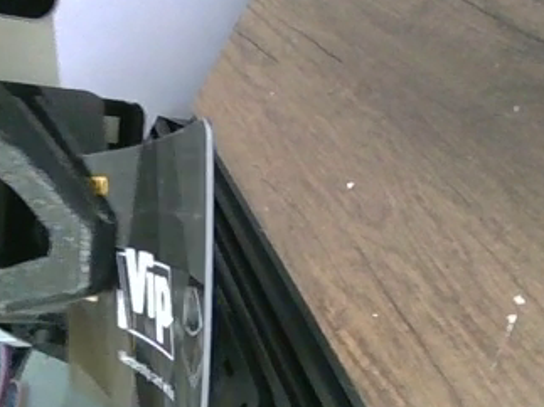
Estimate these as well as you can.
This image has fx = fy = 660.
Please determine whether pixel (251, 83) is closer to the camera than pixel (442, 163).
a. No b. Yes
a. No
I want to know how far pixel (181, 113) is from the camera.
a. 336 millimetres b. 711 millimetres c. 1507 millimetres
b. 711 millimetres
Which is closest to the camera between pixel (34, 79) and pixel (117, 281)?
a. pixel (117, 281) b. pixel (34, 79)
a. pixel (117, 281)
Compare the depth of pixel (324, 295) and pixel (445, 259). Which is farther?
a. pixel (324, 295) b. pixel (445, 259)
a. pixel (324, 295)
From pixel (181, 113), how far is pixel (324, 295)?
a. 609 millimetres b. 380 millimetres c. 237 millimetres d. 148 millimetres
b. 380 millimetres
